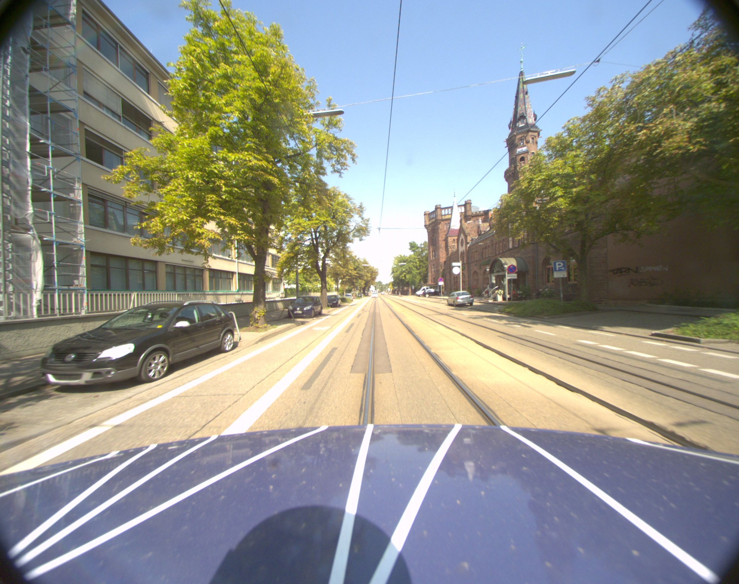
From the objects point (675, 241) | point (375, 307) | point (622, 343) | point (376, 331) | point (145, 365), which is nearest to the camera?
point (145, 365)

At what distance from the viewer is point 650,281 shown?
16.6 meters

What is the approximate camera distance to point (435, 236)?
6953 cm

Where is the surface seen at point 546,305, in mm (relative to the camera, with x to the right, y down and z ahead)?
(9785, 591, 14474)

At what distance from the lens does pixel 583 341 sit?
7.97m

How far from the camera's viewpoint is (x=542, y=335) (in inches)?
357

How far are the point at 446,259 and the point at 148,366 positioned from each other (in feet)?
177

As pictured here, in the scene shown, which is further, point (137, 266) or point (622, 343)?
point (137, 266)

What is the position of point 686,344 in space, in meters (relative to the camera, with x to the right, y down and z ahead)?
(8.61, 1.36, 7.09)

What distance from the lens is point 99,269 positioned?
17.5 meters

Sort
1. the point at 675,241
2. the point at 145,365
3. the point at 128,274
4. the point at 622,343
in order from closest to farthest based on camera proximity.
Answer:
the point at 145,365 < the point at 622,343 < the point at 675,241 < the point at 128,274

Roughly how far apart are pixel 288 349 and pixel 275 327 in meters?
5.17

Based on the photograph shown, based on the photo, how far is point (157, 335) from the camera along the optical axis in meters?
5.38

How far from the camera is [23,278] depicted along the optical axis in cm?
994

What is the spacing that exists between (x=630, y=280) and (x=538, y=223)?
751 cm

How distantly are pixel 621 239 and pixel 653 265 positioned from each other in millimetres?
2343

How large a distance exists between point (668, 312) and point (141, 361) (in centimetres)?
2148

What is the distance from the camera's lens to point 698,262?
51.1 feet

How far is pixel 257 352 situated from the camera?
26.5 feet

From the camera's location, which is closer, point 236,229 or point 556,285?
point 236,229

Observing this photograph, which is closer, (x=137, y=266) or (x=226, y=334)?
(x=226, y=334)

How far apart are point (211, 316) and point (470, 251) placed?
39.7 metres

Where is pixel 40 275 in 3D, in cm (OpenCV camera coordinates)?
(-1318, -76, 1036)
